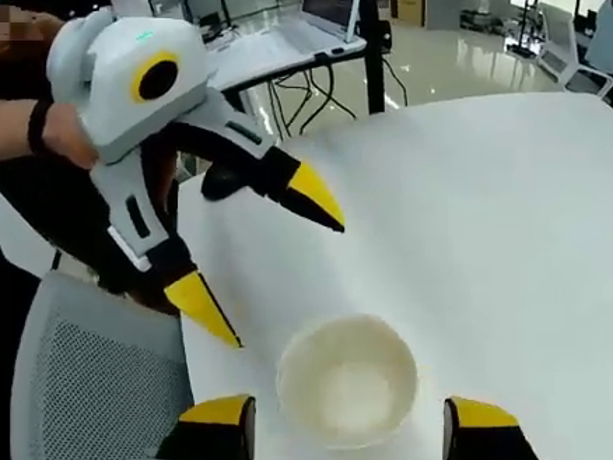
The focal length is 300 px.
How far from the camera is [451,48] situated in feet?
8.924

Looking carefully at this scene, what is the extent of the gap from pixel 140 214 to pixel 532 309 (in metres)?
0.346

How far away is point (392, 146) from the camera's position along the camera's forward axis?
43.0 centimetres

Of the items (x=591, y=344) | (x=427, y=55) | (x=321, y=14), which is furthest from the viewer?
(x=427, y=55)

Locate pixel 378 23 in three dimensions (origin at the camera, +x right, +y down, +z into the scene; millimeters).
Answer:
(116, -390, 434)

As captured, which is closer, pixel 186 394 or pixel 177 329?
pixel 186 394

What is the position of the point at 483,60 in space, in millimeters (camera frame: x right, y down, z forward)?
(1854, -1958, 2419)

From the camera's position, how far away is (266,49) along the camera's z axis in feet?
1.379

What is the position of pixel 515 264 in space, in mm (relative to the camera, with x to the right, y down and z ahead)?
(231, 35, 264)

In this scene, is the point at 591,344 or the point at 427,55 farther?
the point at 427,55

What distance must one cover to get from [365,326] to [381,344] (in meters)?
0.014

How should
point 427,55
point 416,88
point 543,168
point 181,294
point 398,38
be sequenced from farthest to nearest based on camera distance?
point 398,38, point 427,55, point 416,88, point 543,168, point 181,294

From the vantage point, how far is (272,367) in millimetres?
254

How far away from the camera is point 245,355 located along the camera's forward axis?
266 mm

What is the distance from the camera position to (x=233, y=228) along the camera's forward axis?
38.0 cm

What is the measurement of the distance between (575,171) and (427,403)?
46.1 cm

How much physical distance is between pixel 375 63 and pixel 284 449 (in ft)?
2.008

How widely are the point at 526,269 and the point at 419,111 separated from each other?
36.1 cm

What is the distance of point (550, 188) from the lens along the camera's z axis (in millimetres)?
324

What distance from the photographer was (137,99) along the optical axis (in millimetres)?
121

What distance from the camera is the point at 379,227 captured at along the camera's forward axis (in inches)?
13.16

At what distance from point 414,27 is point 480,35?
1040 millimetres
